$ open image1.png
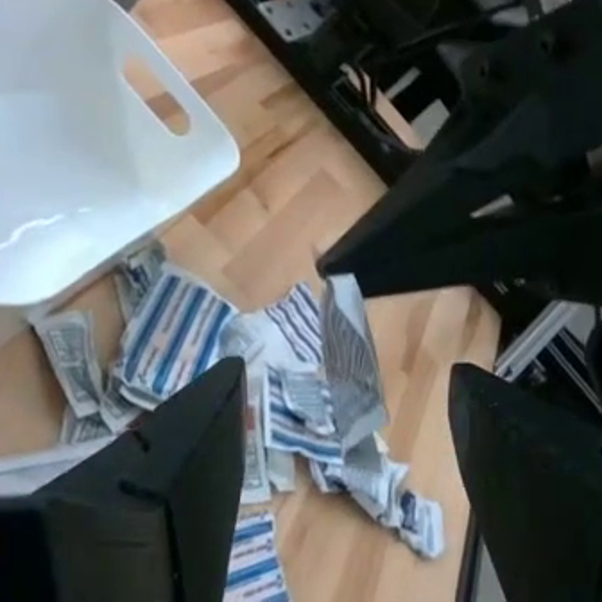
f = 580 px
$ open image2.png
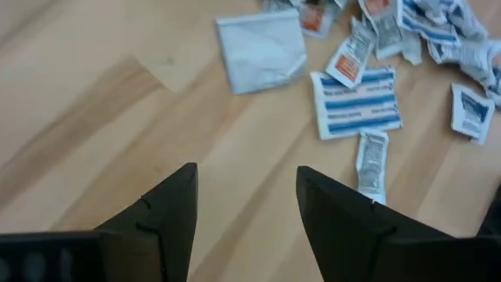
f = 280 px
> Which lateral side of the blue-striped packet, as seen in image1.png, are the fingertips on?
right
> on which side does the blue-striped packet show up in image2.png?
right
